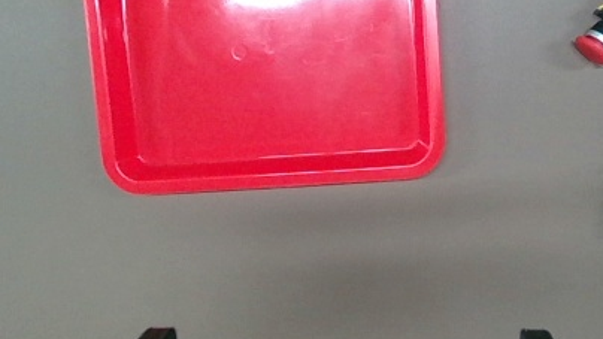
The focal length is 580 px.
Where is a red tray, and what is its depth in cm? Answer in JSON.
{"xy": [264, 38], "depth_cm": 56.9}
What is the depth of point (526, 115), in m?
0.576
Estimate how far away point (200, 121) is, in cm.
57.8
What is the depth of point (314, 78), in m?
0.572
